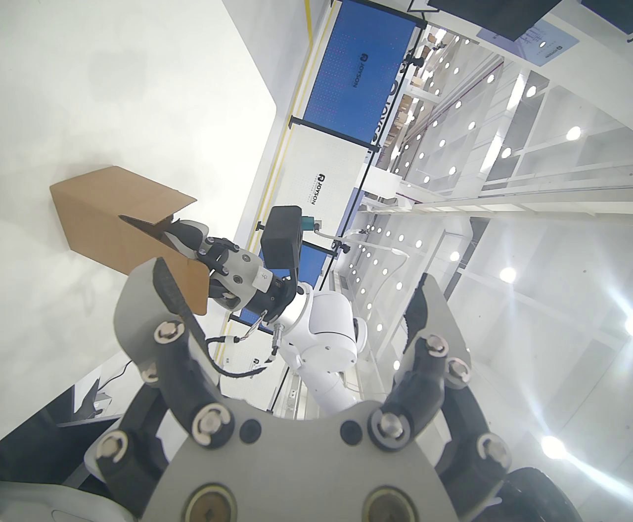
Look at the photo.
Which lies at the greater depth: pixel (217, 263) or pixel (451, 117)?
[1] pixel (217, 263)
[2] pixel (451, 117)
2
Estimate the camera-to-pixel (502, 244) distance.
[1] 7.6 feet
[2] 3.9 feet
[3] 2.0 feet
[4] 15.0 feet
4
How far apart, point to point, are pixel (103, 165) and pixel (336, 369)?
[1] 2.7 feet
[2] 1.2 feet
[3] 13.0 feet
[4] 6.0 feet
2
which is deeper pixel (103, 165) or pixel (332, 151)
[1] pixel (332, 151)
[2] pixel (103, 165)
1
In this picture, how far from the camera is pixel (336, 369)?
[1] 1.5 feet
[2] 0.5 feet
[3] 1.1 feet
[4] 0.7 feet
3
